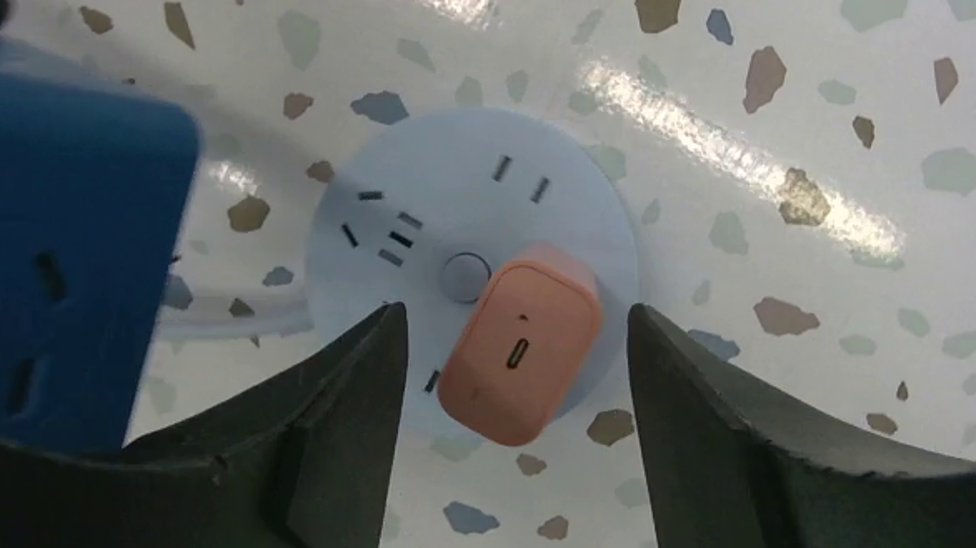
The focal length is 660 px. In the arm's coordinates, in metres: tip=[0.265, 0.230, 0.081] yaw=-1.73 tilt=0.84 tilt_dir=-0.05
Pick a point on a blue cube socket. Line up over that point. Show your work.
Blue cube socket: at (84, 160)
Spot straight below the gripper: (543, 285)
Offset right in the picture ≈ -0.041 m
Offset up in the picture ≈ 0.031 m
Picture right, in the arm's axes = (cos(yaw), sin(yaw)) = (cos(-1.73), sin(-1.73)) = (-0.159, -0.987)
Picture up, in the arm's axes = (-sin(yaw), cos(yaw)) = (0.987, -0.159)
Move = offset right × picture right + offset up × picture up = -0.041 × (-0.159, -0.987) + 0.031 × (0.987, -0.159) = (0.037, 0.036) m
Goal = tip + move = (0.265, 0.230) + (0.037, 0.036) = (0.302, 0.266) m
Distance to move = √(0.037² + 0.036²) = 0.052 m
Lined up before the move (within 0.02 m)? 0.052 ≥ 0.02, so no
